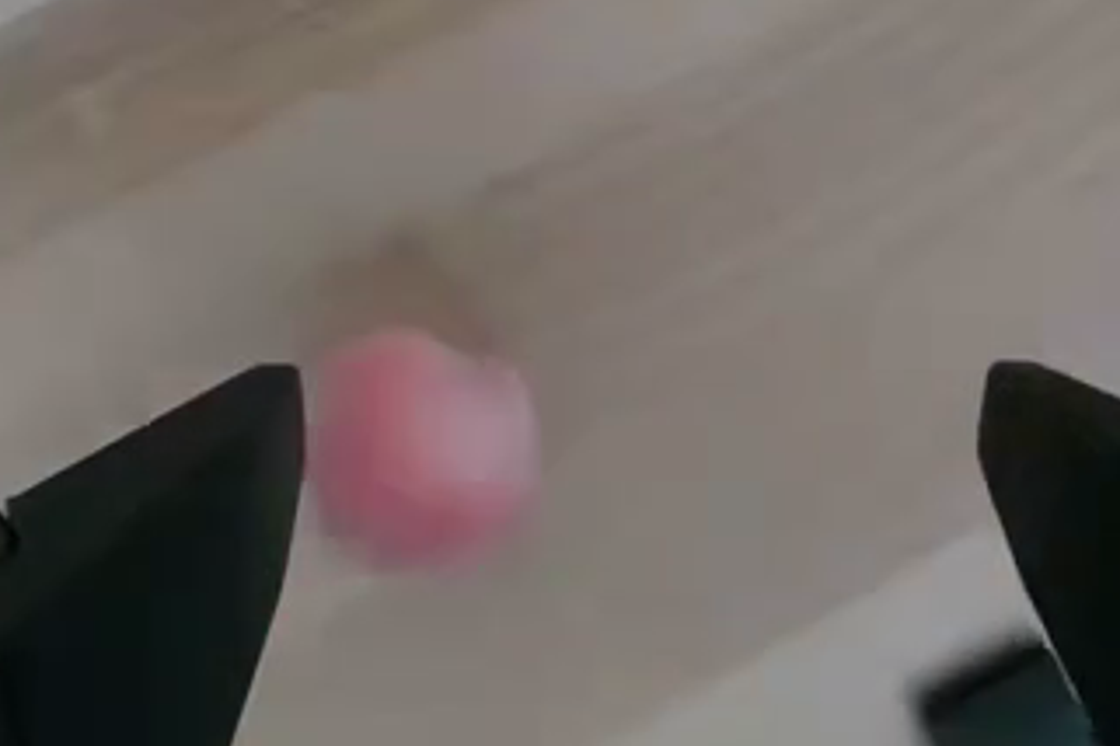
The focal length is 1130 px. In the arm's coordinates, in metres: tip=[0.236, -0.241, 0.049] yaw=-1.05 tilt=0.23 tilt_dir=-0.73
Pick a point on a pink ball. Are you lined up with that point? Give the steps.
Pink ball: pixel (427, 447)
Going straight down, the gripper lands at: (534, 251)
Gap right in the picture: about -0.019 m
Gap up in the picture: about -0.019 m
Picture right, in the arm's axes = (cos(yaw), sin(yaw)) = (cos(-1.05), sin(-1.05)) = (0.498, -0.867)
Picture up, in the arm's axes = (-sin(yaw), cos(yaw)) = (0.867, 0.498)
Move = gap right * picture right + gap up * picture up = -0.019 * (0.498, -0.867) + (-0.019) * (0.867, 0.498) = (-0.026, 0.007) m
New position = tip + move = (0.236, -0.241) + (-0.026, 0.007) = (0.210, -0.234) m
Distance to move = sqrt((-0.026)^2 + 0.007^2) = 0.027 m
Lined up (within 0.02 m)? 0.027 >= 0.02, so no
